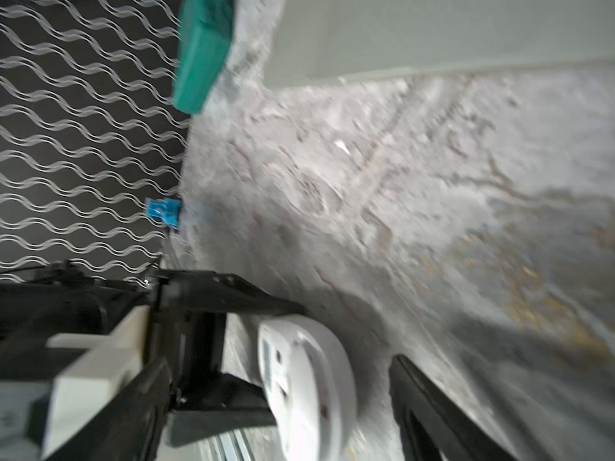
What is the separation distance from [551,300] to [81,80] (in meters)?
0.754

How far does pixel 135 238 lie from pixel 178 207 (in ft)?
0.590

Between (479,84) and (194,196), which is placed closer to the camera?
(479,84)

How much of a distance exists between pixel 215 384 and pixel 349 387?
0.123 metres

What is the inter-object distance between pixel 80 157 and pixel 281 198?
0.576 m

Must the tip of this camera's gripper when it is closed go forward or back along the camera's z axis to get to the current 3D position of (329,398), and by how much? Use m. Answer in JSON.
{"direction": "forward", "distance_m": 0.021}

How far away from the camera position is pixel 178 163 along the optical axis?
0.639 meters

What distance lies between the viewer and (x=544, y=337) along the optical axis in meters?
0.094

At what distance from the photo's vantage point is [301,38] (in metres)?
0.222

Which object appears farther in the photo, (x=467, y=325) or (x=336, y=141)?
(x=336, y=141)

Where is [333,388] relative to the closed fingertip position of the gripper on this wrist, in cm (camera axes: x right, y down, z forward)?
(2.0, 1.6, 2.2)

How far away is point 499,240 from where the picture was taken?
0.345 feet

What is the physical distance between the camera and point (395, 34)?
0.469 feet

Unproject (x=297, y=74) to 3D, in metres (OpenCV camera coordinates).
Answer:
(-0.010, -0.126, 0.221)

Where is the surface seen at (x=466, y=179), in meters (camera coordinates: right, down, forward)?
(0.066, -0.020, 0.116)

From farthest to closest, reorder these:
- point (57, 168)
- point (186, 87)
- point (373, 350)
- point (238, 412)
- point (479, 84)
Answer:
point (57, 168) → point (186, 87) → point (238, 412) → point (373, 350) → point (479, 84)

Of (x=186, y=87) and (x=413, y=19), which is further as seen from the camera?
(x=186, y=87)

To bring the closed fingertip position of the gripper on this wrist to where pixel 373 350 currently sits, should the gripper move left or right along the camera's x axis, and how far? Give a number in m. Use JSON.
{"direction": "right", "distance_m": 0.043}

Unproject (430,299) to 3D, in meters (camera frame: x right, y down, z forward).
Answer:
(0.054, 0.028, 0.122)

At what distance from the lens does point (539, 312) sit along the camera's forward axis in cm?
9.5

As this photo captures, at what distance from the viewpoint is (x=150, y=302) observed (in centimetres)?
17.3

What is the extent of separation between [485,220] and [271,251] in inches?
6.25

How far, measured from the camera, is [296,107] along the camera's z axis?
224mm

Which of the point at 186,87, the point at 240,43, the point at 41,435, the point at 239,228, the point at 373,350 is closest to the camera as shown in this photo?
the point at 41,435

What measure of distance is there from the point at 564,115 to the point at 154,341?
230 millimetres

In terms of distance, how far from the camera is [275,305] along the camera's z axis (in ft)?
0.568

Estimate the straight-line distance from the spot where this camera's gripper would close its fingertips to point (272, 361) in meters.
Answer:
0.066
